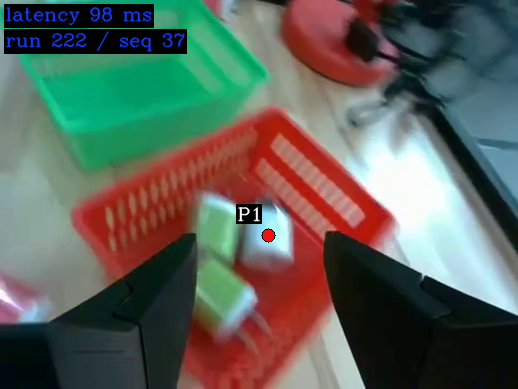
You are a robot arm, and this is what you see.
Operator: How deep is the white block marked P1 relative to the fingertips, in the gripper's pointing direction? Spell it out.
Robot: Ninety-three millimetres.
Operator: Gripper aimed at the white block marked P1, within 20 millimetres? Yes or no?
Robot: No.
